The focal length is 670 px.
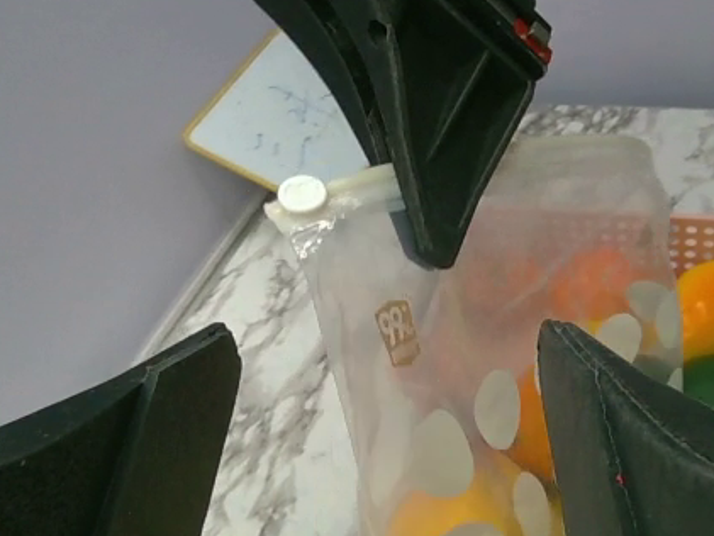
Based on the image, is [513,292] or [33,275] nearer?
[513,292]

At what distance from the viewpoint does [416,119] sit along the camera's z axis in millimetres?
230

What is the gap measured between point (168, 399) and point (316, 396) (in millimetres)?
566

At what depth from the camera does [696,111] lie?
747 millimetres

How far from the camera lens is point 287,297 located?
30.40 inches

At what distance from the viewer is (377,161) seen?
234mm

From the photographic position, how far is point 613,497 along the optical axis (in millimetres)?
95

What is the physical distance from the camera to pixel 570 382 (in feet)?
0.396

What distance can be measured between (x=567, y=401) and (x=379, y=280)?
10.7 centimetres

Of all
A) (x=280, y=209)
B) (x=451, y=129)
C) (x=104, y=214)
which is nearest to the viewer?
(x=280, y=209)

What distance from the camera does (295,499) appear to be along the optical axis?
600mm

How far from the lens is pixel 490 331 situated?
0.251 m

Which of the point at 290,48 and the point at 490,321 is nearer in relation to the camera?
the point at 490,321

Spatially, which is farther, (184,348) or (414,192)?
(414,192)

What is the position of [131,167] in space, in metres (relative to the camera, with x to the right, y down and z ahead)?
(-0.249, -0.113, 0.761)

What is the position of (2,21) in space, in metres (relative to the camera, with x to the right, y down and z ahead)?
(-0.320, -0.224, 0.625)

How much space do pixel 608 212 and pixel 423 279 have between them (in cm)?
11.0

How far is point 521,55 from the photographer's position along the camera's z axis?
0.238 meters

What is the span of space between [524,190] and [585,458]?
0.559ft

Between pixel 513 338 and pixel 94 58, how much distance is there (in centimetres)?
61.0

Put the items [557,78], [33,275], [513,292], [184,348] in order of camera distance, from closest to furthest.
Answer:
[184,348], [513,292], [33,275], [557,78]

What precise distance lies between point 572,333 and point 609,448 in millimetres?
38

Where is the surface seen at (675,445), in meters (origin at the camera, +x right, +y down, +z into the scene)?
(0.038, 0.021, 0.077)
